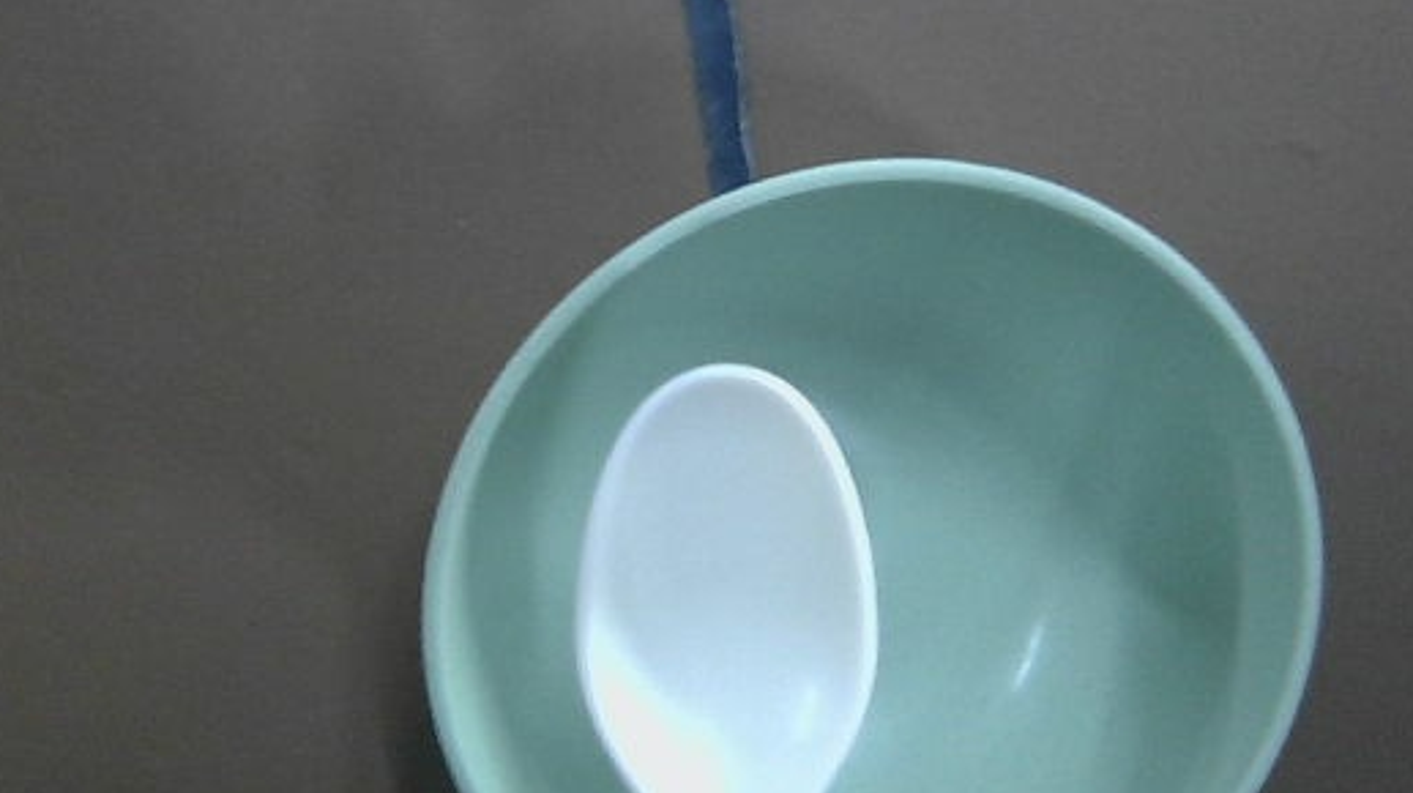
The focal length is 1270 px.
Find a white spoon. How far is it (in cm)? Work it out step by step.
Location: (725, 594)
Endpoints: (580, 669), (873, 669)
Span in the image = 873 - 580 = 293 px
Actual span ~ 3.5 cm
Distance from the camera = focal length * actual span / span in the image = 1270 * 3.5 / 293 = 15.2 cm
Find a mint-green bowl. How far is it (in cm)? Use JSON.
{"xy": [1064, 427], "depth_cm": 22.5}
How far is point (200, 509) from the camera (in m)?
0.24
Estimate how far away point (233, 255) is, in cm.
23.4
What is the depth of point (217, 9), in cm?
22.6
